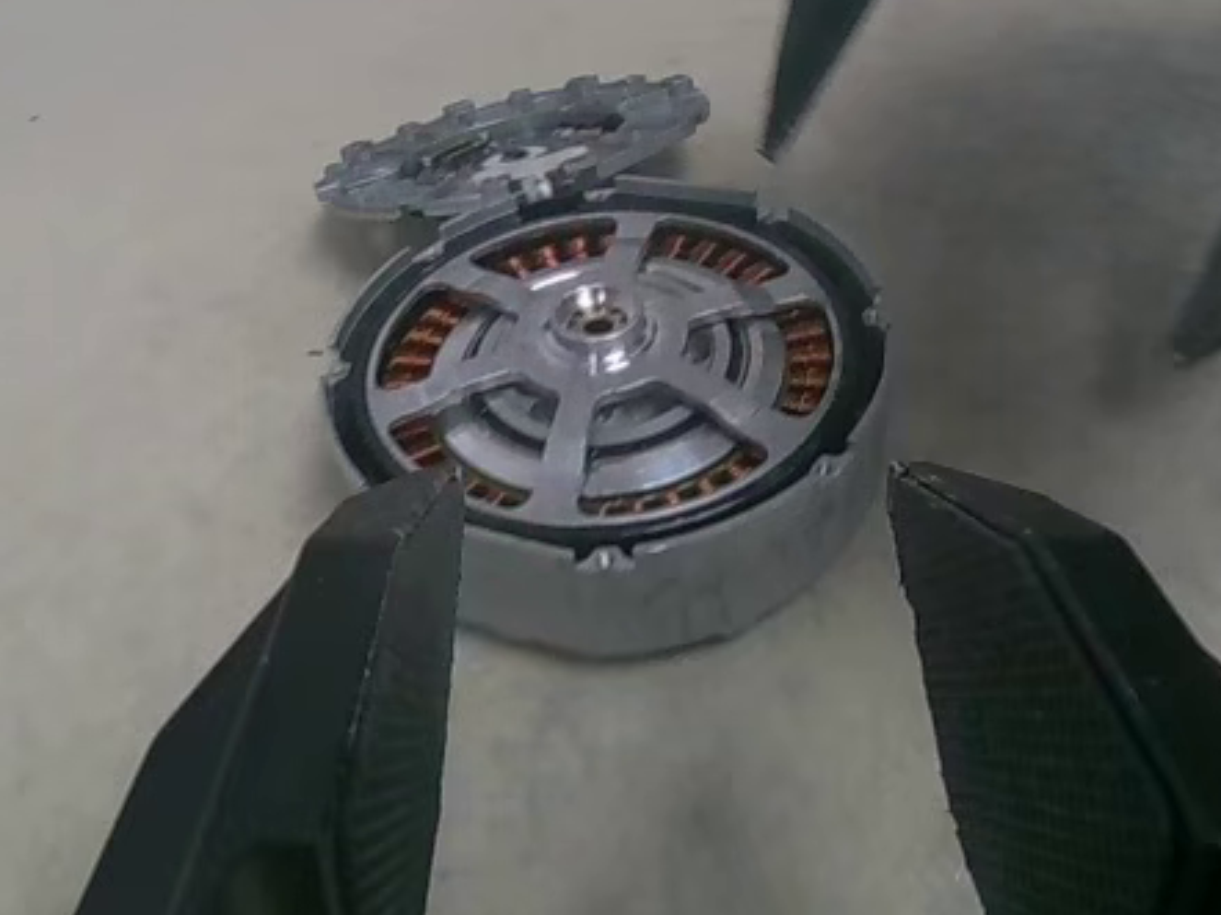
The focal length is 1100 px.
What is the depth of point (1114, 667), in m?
0.07
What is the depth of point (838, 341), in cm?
18.0
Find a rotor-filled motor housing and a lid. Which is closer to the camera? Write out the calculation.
Rotor-filled motor housing: pixel (598, 402), depth ≈ 17.7 cm
Lid: pixel (498, 147), depth ≈ 25.1 cm
Depths: 17.7 < 25.1
Answer: rotor-filled motor housing
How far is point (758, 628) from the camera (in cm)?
16.9
